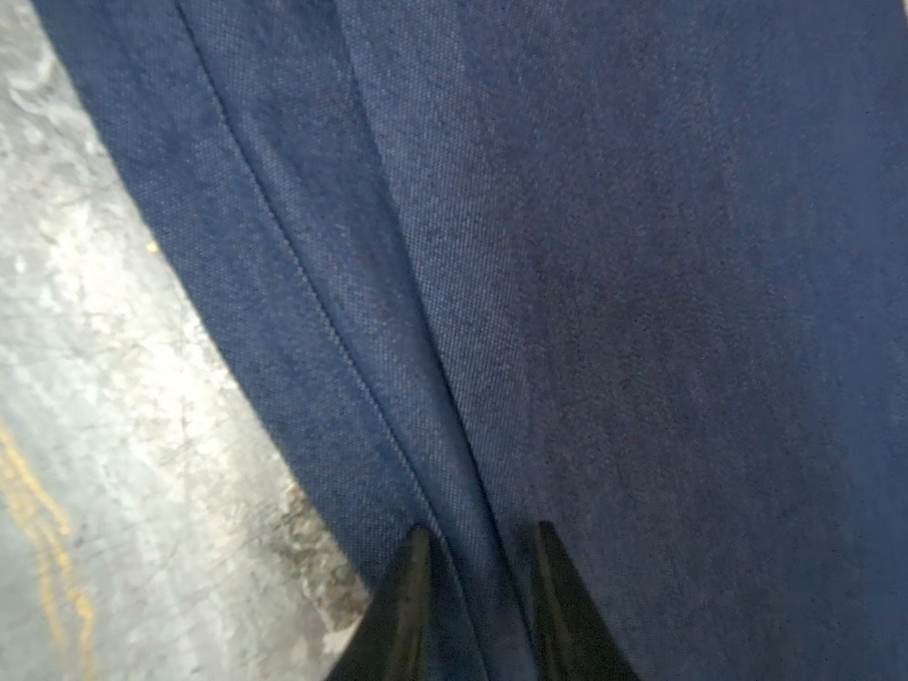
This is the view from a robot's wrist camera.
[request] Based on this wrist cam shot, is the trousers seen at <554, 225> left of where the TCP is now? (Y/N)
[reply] N.
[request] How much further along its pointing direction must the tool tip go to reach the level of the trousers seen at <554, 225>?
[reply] Approximately 40 millimetres.
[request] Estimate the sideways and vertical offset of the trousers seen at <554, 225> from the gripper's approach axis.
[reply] 21 millimetres right, then 62 millimetres up.
